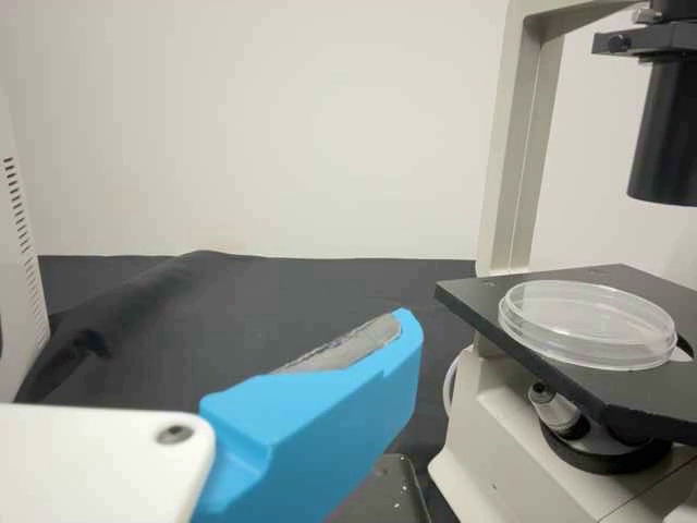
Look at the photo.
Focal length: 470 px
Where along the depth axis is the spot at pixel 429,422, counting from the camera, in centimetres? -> 47.4cm.
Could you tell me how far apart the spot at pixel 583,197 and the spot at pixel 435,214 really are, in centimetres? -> 26.8cm.
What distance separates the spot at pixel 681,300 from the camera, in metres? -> 0.321m.
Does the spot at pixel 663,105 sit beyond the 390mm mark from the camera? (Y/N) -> N.
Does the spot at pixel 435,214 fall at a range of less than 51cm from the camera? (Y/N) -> N.
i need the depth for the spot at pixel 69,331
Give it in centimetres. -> 55.9cm.
